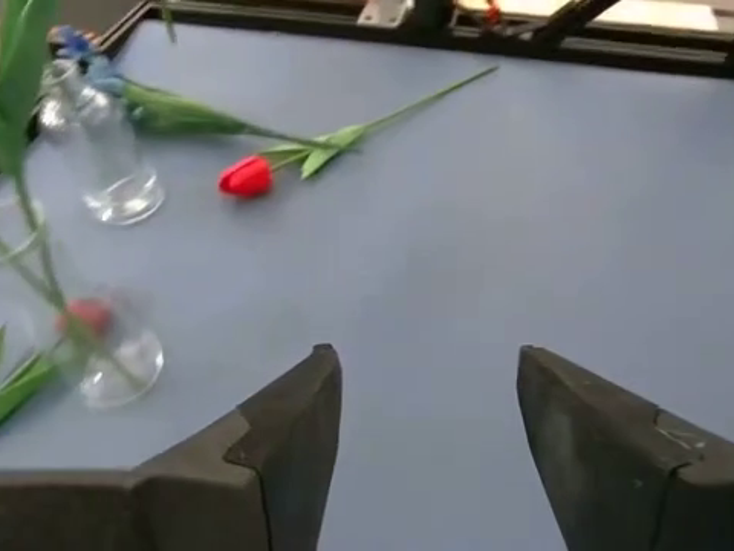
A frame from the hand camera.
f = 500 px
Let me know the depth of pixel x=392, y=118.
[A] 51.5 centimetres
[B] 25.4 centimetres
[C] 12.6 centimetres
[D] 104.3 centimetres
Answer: [A] 51.5 centimetres
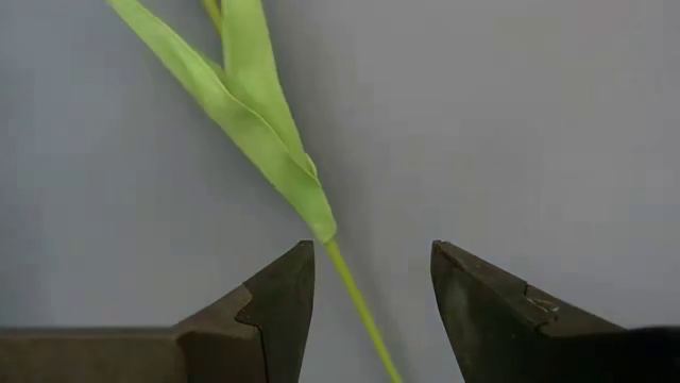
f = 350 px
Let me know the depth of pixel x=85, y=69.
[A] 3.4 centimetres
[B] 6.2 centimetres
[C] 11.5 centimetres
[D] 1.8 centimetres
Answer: [C] 11.5 centimetres
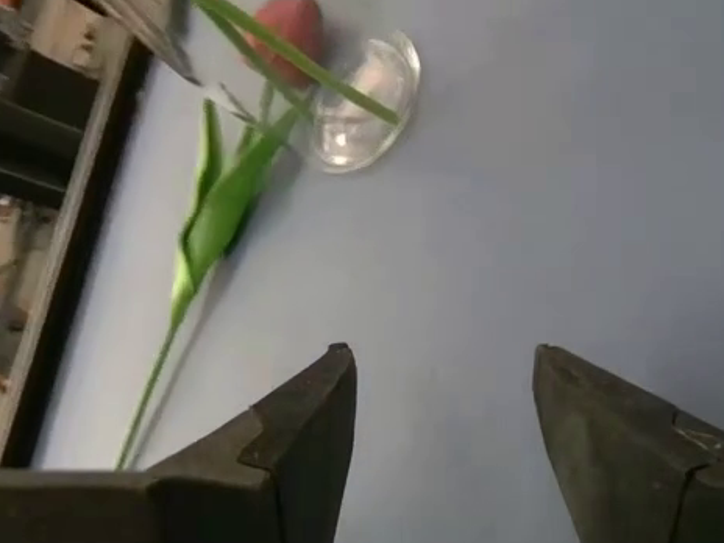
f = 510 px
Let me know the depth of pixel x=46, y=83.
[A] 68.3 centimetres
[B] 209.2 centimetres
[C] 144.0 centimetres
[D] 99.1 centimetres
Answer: [B] 209.2 centimetres
